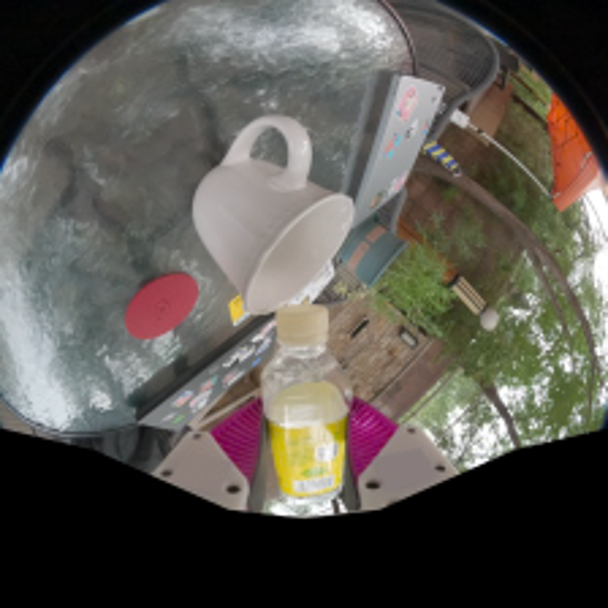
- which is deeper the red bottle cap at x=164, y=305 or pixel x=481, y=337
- Pixel x=481, y=337.
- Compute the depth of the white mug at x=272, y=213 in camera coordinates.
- 10.8 cm.
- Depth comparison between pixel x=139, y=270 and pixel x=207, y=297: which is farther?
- Pixel x=207, y=297.
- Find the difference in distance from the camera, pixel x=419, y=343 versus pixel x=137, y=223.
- 296.6 cm.
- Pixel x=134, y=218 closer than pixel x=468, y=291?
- Yes.
